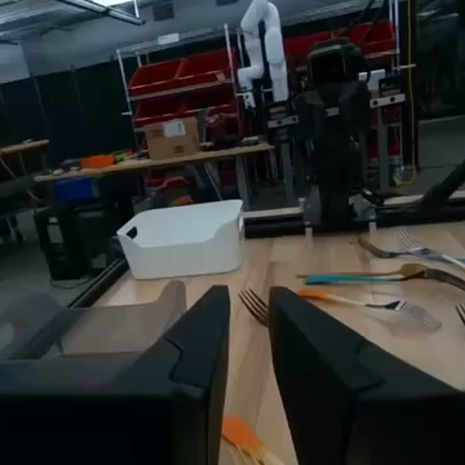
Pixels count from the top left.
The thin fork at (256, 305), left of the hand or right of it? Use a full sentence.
With respect to the fingers, the thin fork at (256, 305) is located on the right.
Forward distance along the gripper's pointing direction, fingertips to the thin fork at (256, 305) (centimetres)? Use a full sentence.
The forward offset of the thin fork at (256, 305) from the gripper's fingertips along the gripper's pointing direction is 36.9 centimeters.
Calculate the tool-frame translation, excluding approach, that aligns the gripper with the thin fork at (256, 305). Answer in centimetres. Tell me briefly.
Go 3.8 centimeters right and 20.6 centimeters down.
